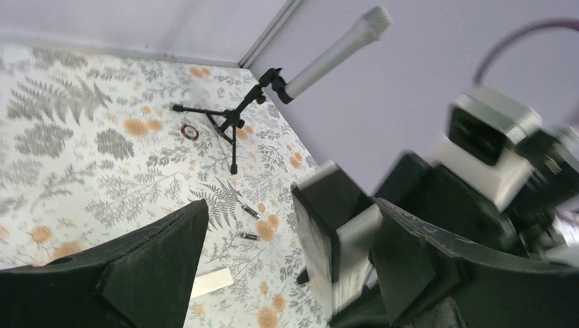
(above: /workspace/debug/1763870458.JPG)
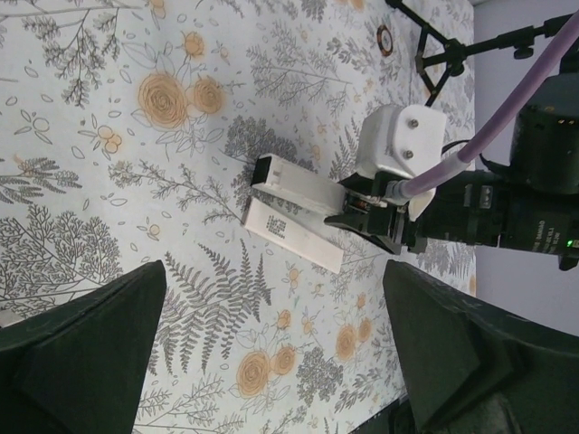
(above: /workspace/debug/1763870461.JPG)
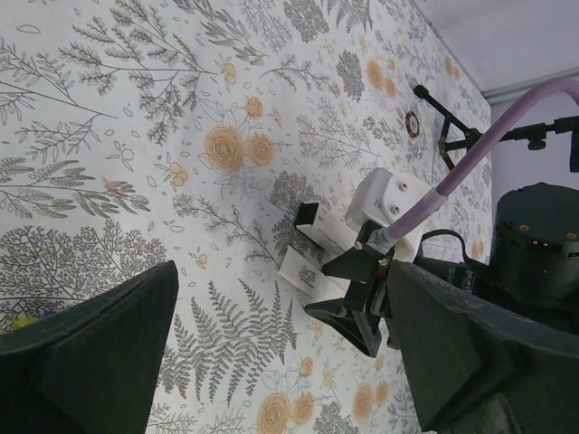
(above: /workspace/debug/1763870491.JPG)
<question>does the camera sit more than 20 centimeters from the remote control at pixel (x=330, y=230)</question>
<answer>Yes.</answer>
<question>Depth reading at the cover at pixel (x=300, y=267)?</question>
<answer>38.2 centimeters.</answer>
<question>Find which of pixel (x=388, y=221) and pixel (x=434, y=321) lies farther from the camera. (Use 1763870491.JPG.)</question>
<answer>Pixel (x=388, y=221).</answer>
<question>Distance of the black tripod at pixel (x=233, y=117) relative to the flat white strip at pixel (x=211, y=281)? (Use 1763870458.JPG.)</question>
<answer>33.5 centimeters.</answer>
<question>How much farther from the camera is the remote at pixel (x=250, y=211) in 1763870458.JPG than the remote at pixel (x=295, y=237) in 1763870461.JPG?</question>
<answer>22.6 centimeters.</answer>
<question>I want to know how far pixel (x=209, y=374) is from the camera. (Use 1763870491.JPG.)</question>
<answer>29.8 centimeters.</answer>
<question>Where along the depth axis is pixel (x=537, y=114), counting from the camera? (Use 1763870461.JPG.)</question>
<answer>22.2 centimeters.</answer>
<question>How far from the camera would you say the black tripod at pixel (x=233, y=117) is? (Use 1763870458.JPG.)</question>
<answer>63.6 centimeters.</answer>
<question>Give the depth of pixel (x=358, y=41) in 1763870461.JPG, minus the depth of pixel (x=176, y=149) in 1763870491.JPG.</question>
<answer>18.7 centimeters.</answer>
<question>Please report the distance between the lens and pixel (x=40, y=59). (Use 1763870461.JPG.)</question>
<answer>21.9 centimeters.</answer>
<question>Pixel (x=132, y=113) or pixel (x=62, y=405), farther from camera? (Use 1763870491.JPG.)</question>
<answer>Pixel (x=132, y=113).</answer>
